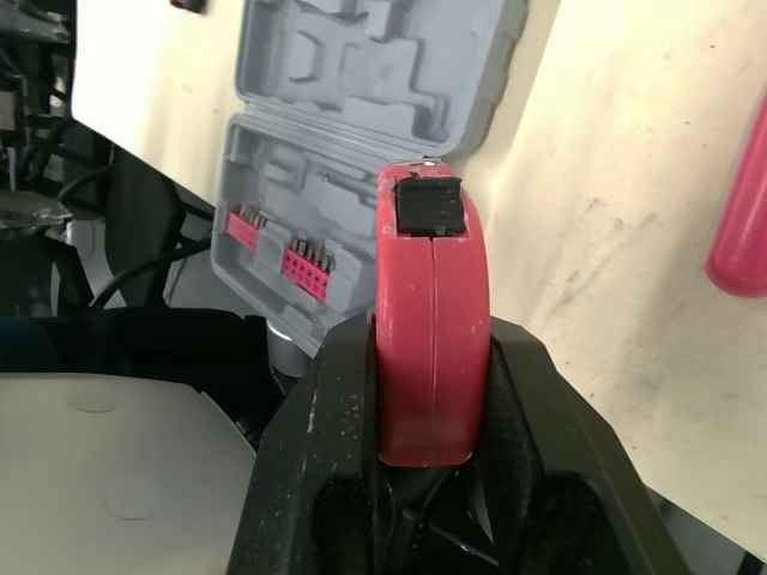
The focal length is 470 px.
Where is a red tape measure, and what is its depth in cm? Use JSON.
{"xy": [432, 325], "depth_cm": 7.1}
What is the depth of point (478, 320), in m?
0.071
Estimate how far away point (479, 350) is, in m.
0.071
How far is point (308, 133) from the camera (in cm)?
26.3
